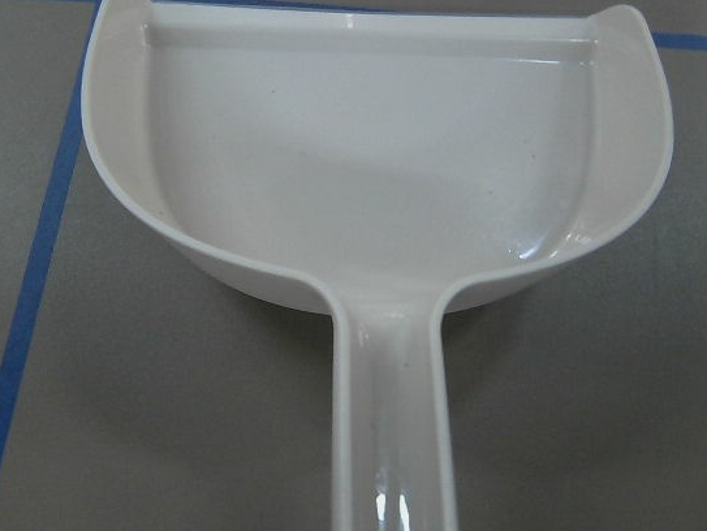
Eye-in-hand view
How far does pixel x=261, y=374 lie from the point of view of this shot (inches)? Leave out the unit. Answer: 10.2
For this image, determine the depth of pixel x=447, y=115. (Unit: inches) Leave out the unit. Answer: 10.7
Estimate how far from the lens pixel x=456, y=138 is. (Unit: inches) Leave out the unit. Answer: 10.6
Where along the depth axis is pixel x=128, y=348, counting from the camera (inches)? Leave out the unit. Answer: 10.3
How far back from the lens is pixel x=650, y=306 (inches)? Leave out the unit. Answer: 10.9
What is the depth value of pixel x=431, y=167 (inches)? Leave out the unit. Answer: 10.4
